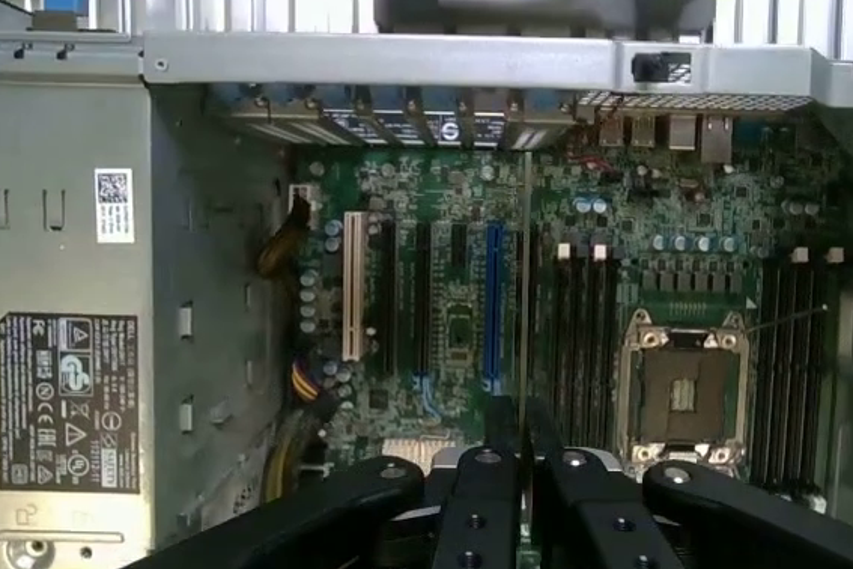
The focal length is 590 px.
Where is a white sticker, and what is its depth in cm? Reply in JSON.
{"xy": [112, 182], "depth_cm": 20.4}
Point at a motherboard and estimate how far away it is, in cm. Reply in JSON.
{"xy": [585, 276], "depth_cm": 34.9}
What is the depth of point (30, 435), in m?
0.209
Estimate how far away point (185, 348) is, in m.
0.233
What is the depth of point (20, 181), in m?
0.203
